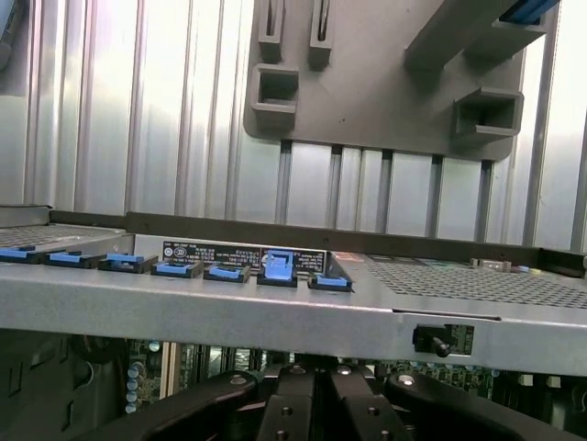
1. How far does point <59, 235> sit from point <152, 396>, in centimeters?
13.7 cm.
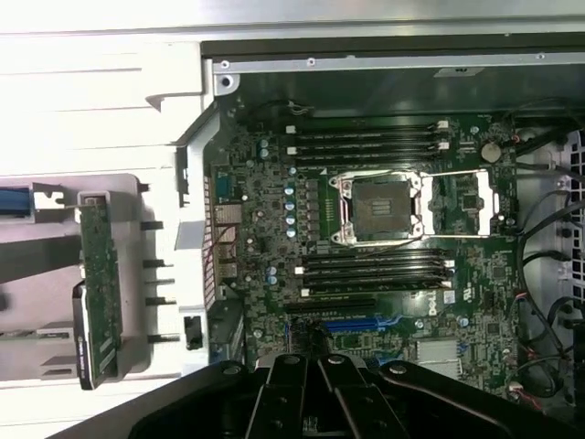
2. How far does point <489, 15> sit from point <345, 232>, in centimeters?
27.1 cm.
